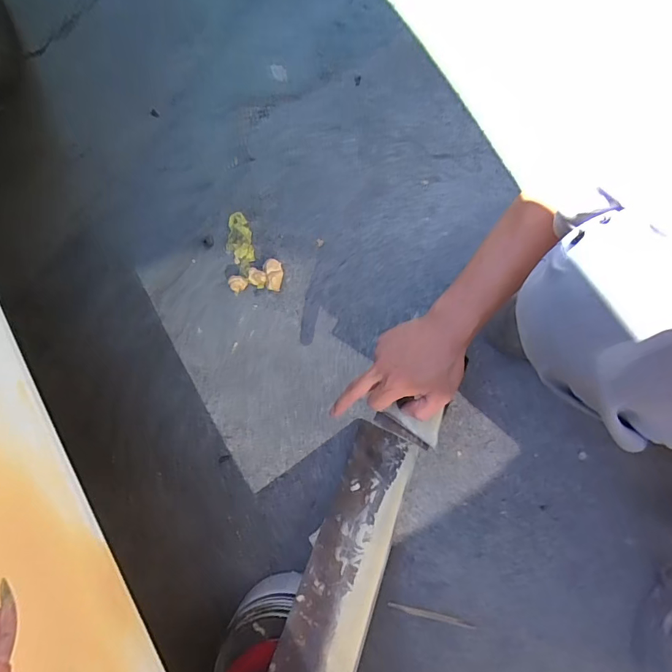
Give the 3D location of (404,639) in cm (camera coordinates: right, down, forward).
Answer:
(8.8, 39.1, 56.7)

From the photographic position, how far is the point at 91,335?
63.2cm

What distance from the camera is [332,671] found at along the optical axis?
464 millimetres

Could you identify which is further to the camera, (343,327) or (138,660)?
(343,327)

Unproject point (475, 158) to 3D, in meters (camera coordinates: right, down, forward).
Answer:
(0.215, -0.273, 0.680)

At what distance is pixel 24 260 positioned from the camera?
2.024ft

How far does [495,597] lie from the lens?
0.569 metres

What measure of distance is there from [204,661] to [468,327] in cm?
57.6

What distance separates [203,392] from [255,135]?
0.405m

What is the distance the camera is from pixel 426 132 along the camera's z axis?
686 mm

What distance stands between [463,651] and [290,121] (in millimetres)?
778

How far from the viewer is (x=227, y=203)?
0.680m

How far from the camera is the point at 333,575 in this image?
50.7cm

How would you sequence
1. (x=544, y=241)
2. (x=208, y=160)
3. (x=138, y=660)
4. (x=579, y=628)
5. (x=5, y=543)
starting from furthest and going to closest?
(x=208, y=160), (x=579, y=628), (x=544, y=241), (x=138, y=660), (x=5, y=543)

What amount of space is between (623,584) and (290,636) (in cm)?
42.1

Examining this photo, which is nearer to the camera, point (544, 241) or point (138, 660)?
point (138, 660)

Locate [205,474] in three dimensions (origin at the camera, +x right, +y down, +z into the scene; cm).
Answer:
(-18.2, 19.2, 61.2)

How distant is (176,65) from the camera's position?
26.53 inches

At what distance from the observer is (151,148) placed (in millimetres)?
672

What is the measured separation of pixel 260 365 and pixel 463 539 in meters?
0.362

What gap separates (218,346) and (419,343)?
0.304 metres

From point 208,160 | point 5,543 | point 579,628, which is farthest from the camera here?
point 208,160

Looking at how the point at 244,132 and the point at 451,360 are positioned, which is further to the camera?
the point at 244,132
